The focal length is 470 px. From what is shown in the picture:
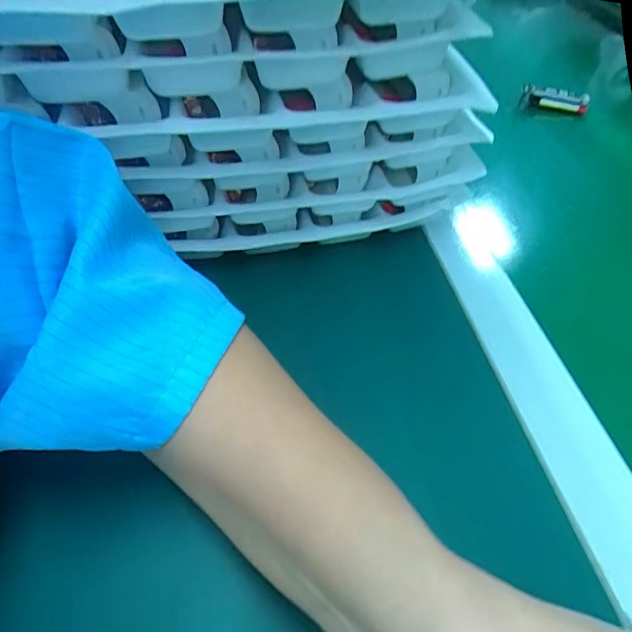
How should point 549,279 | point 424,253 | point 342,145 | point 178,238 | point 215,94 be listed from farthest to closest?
point 549,279 → point 424,253 → point 178,238 → point 342,145 → point 215,94

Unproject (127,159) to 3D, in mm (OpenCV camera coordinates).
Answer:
(-93, -77, 233)

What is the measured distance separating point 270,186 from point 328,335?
0.167 meters

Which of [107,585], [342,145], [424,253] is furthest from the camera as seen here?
[424,253]

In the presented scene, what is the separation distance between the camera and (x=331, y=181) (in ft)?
0.918

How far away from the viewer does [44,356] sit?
156mm

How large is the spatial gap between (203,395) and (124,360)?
0.098ft

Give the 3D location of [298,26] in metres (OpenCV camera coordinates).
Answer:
(-0.007, -0.122, 0.200)

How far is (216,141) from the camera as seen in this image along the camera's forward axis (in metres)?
0.229

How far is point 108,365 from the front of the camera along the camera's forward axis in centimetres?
16.1

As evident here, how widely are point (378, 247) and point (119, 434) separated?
0.222 m

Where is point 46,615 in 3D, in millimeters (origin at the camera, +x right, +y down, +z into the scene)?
(-112, 124, 196)

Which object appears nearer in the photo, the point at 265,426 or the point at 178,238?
the point at 265,426

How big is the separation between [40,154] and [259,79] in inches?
3.95

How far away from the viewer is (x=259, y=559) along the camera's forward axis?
0.161m

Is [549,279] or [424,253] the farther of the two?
[549,279]

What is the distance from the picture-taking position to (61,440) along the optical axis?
0.538 ft

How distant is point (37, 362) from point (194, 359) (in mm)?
50

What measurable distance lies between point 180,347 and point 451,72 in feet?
0.643

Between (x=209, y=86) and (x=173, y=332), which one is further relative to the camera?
(x=209, y=86)

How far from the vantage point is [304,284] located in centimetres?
35.3

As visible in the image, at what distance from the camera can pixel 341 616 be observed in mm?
136

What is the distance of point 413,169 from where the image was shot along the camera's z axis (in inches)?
11.45
